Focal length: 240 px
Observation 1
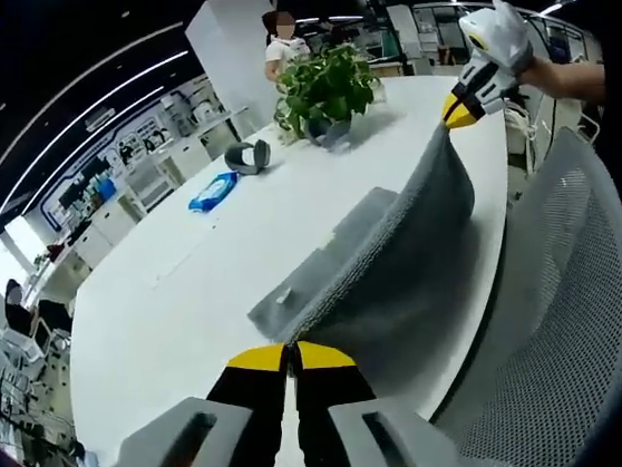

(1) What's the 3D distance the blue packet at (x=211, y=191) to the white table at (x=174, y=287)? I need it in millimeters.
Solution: 368
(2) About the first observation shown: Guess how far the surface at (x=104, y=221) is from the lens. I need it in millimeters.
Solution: 1862
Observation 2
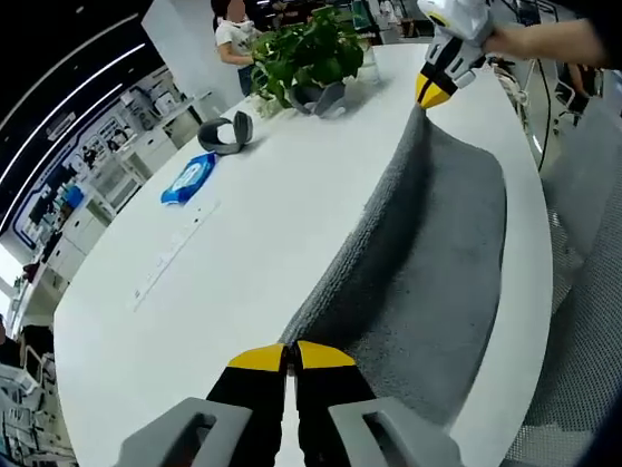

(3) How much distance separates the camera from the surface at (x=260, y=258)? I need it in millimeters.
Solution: 321
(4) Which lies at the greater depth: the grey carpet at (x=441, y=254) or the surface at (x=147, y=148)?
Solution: surface at (x=147, y=148)
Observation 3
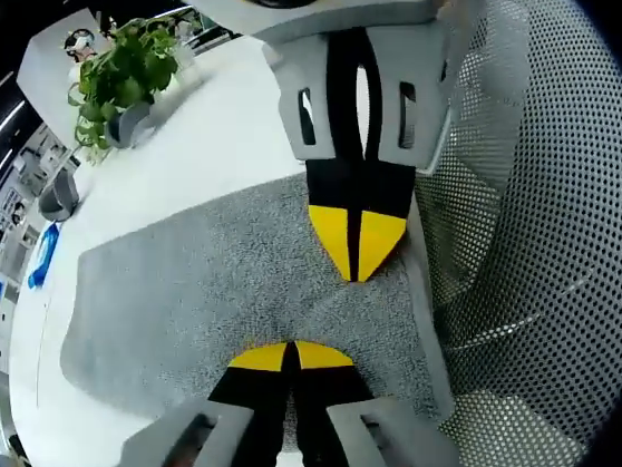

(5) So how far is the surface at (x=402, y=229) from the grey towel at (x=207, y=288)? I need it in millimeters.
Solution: 135
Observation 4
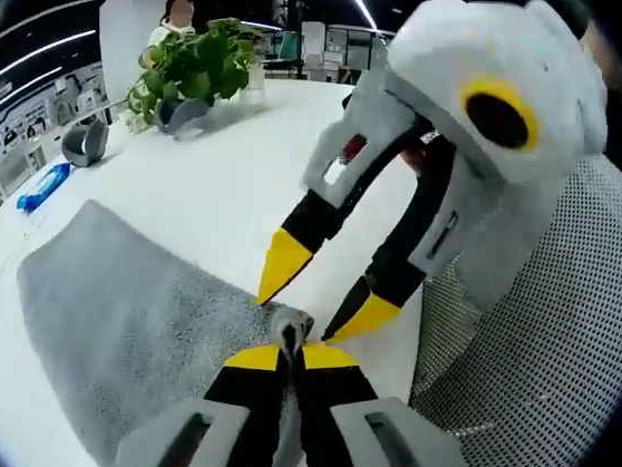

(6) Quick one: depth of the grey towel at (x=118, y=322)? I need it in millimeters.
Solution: 136
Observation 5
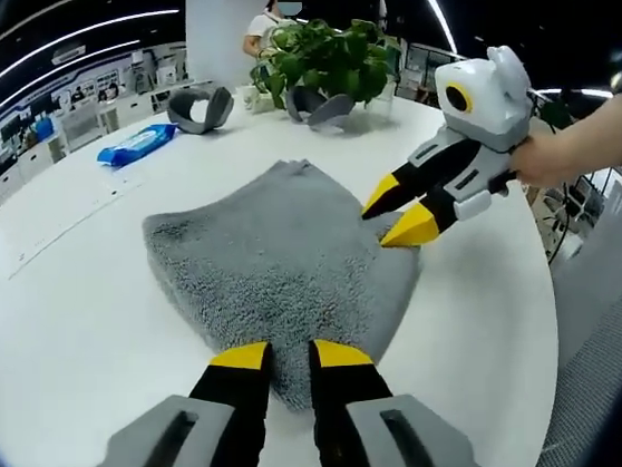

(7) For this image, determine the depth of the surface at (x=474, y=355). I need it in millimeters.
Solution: 128
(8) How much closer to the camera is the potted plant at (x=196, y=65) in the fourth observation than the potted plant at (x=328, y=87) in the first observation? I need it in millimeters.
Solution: 214
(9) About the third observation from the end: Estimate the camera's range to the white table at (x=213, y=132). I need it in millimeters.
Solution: 299
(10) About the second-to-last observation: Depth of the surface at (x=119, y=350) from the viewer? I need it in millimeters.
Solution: 119
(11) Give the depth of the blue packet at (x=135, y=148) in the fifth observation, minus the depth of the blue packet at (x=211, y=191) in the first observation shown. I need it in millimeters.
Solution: -367
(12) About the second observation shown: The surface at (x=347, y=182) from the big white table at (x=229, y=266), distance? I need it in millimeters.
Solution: 219
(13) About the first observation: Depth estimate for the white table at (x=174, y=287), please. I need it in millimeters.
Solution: 449
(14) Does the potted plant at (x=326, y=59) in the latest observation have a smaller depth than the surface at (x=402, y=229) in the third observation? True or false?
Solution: false
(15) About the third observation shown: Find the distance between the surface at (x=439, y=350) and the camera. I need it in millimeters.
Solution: 105
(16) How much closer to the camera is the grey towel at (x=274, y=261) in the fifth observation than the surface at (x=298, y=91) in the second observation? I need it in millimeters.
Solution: 422
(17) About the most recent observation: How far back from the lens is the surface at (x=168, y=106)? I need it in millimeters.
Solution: 422
